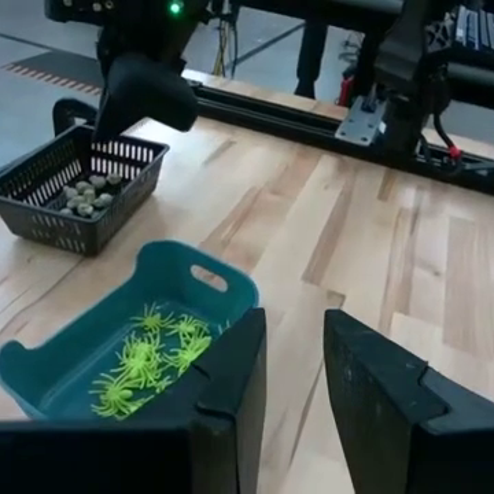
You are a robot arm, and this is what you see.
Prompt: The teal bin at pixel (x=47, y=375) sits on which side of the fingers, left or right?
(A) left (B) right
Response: (A) left

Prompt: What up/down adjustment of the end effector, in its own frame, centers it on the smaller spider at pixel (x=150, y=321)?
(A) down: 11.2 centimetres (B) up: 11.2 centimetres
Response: (A) down: 11.2 centimetres

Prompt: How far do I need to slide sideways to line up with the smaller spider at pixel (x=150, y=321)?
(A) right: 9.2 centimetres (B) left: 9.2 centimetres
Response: (B) left: 9.2 centimetres

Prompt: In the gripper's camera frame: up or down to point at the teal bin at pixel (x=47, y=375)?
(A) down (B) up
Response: (A) down

